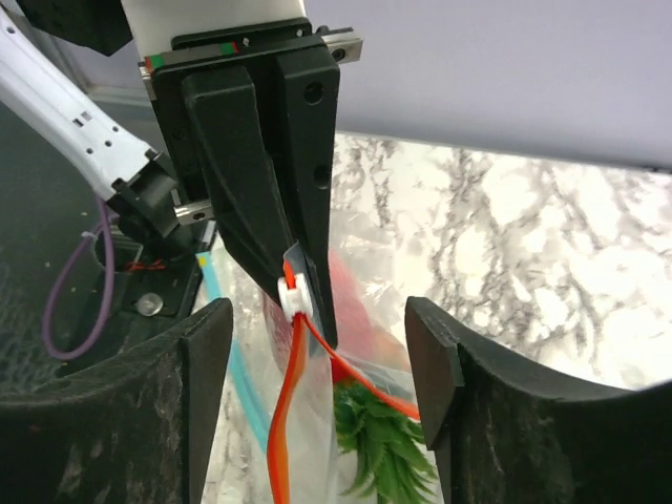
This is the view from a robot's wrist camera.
* **camera-to-point column 449, row 417 distance:** 96 millimeters
* **camera-to-point column 588, row 27 distance:** 517 millimeters
* **camera-to-point column 454, row 452 distance:** 94 millimeters
